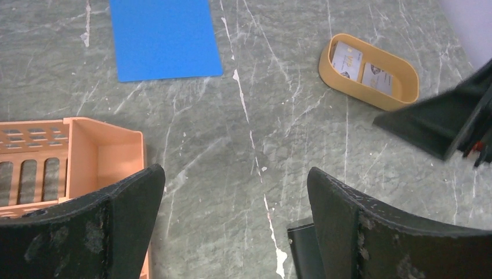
Prompt: How far is the orange tray at [107, 146] in front of your fingers, counting only the direction they point? Answer in cm. Format: JSON
Response: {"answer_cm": 12.1}

Prompt: Does the orange tray at [107, 146] lie on the left-hand or right-hand side of the gripper? Format: JSON
Response: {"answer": "left"}

